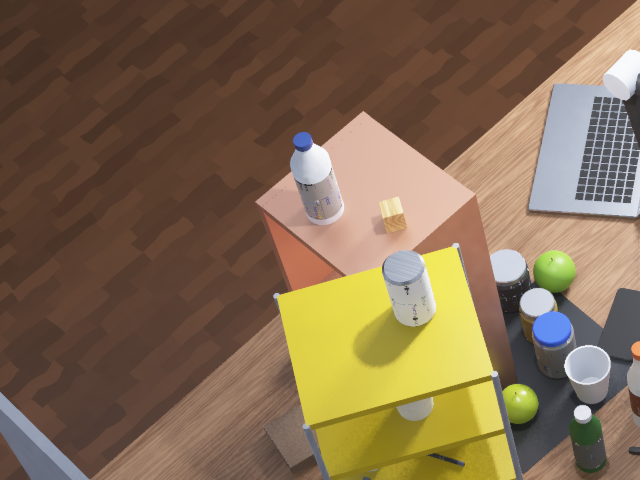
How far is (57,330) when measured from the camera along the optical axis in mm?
5178

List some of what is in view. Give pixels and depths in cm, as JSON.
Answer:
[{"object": "cup", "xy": [589, 373], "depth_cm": 377.1}, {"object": "bottle", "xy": [587, 440], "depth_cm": 357.3}]

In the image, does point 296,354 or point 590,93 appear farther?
point 590,93

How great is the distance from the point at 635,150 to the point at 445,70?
4.701 ft

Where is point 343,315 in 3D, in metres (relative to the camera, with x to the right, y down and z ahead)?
(0.037, 0.119, 3.166)

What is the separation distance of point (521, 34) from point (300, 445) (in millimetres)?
1995

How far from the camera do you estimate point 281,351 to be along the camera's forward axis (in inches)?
155.72

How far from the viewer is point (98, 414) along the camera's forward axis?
5003mm

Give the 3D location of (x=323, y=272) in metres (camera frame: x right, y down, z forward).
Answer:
(0.006, 0.059, 3.644)

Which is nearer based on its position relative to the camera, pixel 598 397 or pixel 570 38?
pixel 598 397

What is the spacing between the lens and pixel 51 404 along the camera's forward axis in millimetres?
5048

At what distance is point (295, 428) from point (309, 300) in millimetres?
671

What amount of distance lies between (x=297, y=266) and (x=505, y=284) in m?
0.465

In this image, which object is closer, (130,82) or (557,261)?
(557,261)

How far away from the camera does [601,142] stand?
4.082 metres

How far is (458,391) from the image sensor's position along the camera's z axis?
3.234 meters

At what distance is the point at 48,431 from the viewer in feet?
16.412

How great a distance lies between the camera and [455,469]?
3337 mm
